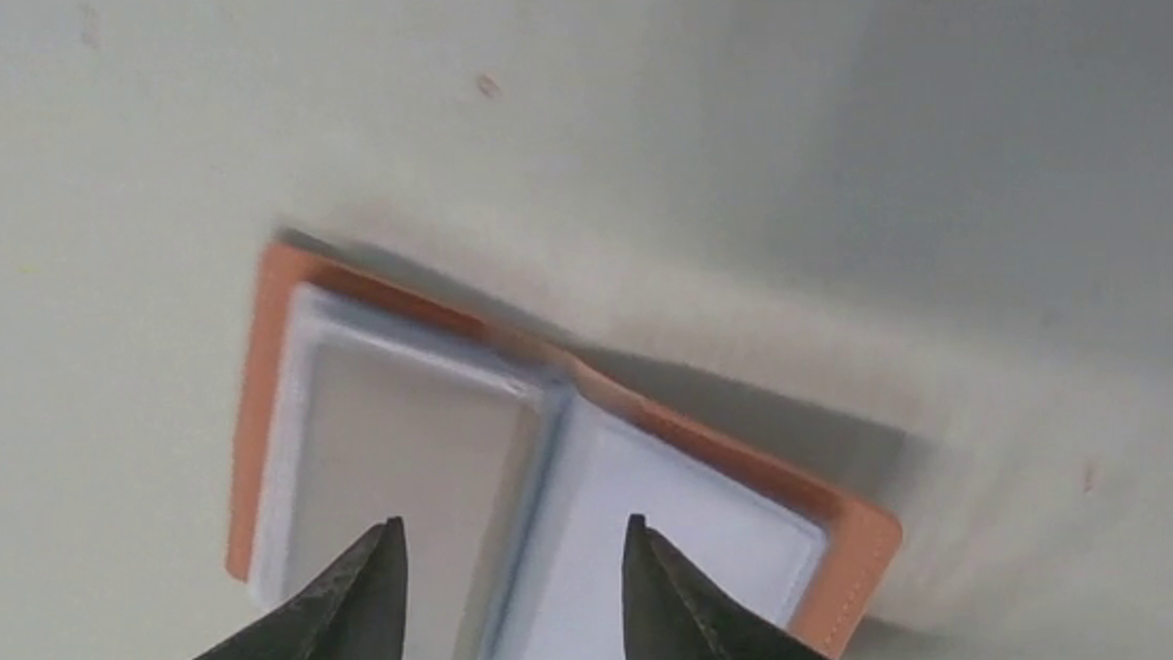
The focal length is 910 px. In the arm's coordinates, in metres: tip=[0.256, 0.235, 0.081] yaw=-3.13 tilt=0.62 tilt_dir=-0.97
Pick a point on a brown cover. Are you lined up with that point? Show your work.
Brown cover: at (859, 525)
Where the gripper would land if lowered vertically: (612, 426)
Gap right in the picture ≈ 0.054 m
Gap up in the picture ≈ -0.014 m
Picture right, in the arm's axes = (cos(yaw), sin(yaw)) = (cos(-3.13), sin(-3.13)) = (-1.000, -0.012)
Picture up, in the arm's axes = (-sin(yaw), cos(yaw)) = (0.012, -1.000)
Move = gap right * picture right + gap up * picture up = 0.054 * (-1.000, -0.012) + (-0.014) * (0.012, -1.000) = (-0.054, 0.013) m
Target = tip + move = (0.256, 0.235) + (-0.054, 0.013) = (0.202, 0.248) m
Length of the move = sqrt((-0.054)^2 + 0.013^2) = 0.056 m
Lined up (within 0.02 m)? 0.056 >= 0.02, so no
